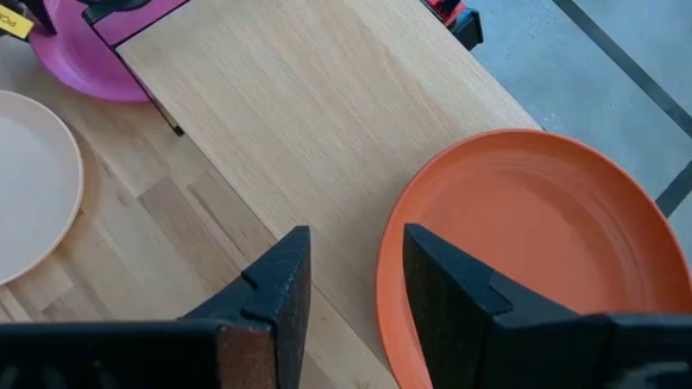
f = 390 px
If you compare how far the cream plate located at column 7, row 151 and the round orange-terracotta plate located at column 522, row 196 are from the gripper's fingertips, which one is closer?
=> The round orange-terracotta plate
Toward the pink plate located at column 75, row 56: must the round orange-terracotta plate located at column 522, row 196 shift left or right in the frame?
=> Left
